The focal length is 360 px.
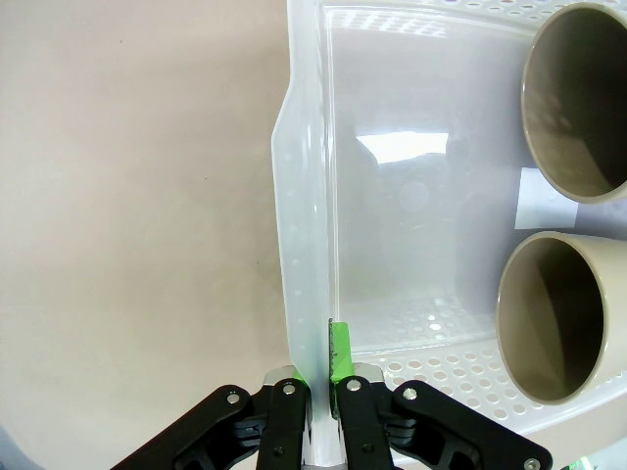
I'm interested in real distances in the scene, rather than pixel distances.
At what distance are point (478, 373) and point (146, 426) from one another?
0.849 ft

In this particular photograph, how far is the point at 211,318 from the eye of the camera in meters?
0.205

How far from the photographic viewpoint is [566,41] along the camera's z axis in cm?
12.4

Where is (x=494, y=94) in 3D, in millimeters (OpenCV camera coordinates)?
(95, -77, 160)

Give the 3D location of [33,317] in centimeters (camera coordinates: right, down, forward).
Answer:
(-21.8, 6.1, 21.2)

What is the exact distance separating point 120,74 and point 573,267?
28.1 cm

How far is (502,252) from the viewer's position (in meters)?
0.190

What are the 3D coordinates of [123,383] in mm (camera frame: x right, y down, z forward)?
(-144, 109, 229)

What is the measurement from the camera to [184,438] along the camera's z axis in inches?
3.02

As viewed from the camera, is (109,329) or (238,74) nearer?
(238,74)

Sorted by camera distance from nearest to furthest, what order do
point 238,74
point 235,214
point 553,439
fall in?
point 238,74, point 235,214, point 553,439

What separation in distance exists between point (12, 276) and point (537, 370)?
1.169 ft

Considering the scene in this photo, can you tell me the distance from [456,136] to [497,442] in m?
0.146

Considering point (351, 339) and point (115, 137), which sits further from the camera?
point (351, 339)

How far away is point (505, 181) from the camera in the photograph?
0.577 ft

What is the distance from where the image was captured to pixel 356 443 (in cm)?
7.4

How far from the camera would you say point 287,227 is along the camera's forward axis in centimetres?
9.7

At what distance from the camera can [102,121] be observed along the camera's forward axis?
163 mm

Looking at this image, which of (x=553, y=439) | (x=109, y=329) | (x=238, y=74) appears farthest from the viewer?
(x=553, y=439)

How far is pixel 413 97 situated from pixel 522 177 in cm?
7.8

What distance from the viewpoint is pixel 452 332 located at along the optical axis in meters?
0.209

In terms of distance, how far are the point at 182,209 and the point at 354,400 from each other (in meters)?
0.136
